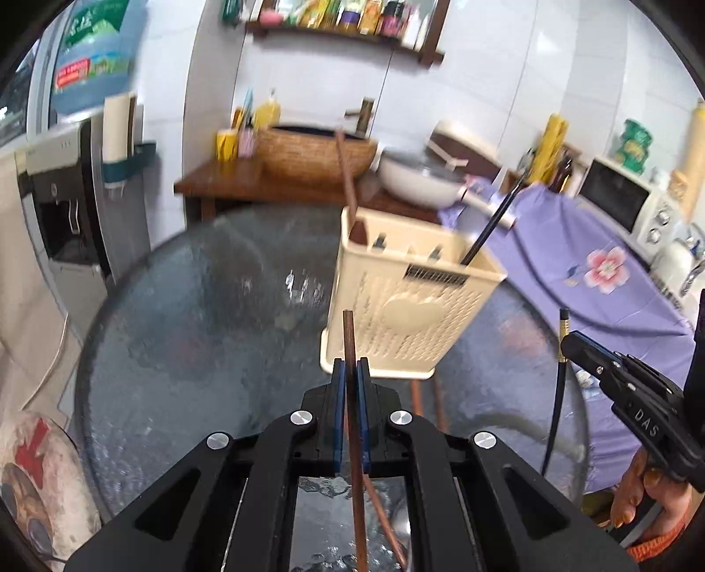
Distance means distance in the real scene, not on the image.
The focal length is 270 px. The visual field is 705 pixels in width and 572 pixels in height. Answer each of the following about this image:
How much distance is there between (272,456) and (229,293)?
319mm

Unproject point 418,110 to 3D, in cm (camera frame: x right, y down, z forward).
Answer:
(27.5, -76.7, 89.9)

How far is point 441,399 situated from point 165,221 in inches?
36.86

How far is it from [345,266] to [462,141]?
877 mm

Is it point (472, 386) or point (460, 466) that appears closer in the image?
point (460, 466)

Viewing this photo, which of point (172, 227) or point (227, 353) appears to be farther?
point (172, 227)

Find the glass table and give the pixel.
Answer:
(185, 334)

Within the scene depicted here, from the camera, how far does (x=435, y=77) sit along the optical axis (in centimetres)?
79.5

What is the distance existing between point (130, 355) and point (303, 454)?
28.9 cm

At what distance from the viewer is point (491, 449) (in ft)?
0.194

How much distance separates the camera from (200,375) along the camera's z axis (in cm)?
24.2

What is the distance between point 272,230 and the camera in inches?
19.27

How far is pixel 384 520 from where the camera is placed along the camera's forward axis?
0.551 feet

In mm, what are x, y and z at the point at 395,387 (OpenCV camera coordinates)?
(48, 102, 286)

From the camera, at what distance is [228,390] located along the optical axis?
0.239m

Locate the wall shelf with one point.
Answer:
(344, 32)

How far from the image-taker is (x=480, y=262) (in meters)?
0.242

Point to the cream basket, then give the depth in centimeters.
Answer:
(409, 303), 21.8 centimeters

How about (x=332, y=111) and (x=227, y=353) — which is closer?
(x=227, y=353)

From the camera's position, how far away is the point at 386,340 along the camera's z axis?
253 mm
